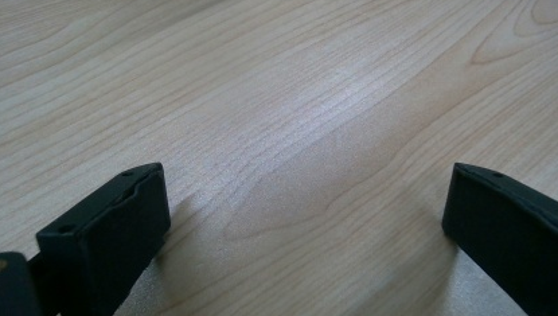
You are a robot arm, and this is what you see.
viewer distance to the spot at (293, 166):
10.8 cm
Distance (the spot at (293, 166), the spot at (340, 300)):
4.7 cm
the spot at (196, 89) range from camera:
12.2 cm
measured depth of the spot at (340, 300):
8.8 cm
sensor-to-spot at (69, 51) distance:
13.1 cm
